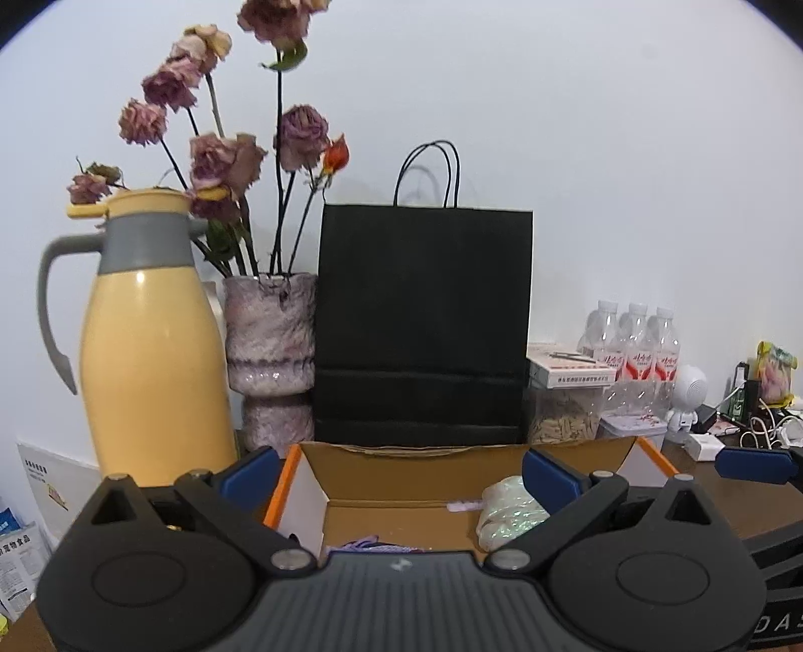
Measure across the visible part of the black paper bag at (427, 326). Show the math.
True size: about 25.0 cm
Opposite edges: (315, 323), (527, 330)
Size in the image = sqrt((527 - 315)^2 + (330 - 323)^2) = 212 px
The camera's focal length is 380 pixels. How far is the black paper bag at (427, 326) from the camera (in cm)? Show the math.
Depth = focal length * true size / size in the image = 380 * 25.0 / 212 = 44.8 cm
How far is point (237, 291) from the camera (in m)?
0.411
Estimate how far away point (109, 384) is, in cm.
21.4
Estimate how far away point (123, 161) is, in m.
0.444
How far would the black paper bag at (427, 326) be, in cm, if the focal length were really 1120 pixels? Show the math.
Depth = focal length * true size / size in the image = 1120 * 25.0 / 212 = 132.1 cm
